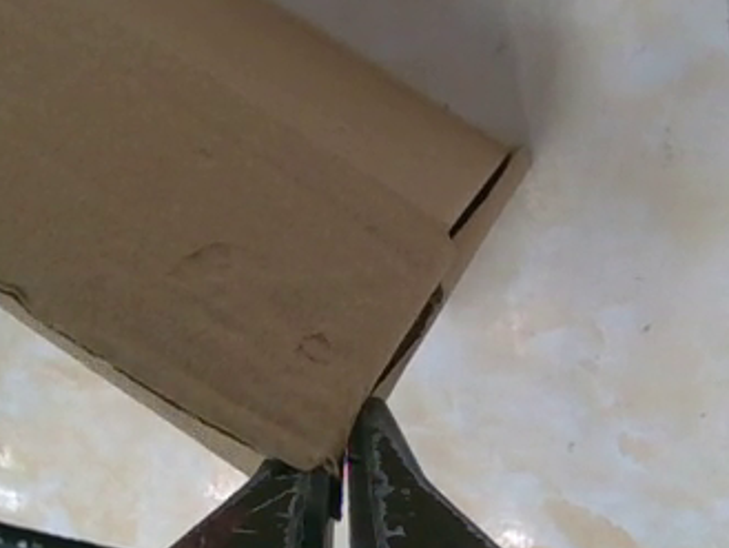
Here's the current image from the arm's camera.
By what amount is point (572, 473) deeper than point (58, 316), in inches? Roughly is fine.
5 in.
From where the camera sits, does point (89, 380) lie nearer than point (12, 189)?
Nope.
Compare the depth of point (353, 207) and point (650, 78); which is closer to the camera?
Point (353, 207).
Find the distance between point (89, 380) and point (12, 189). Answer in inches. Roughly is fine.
7 in.
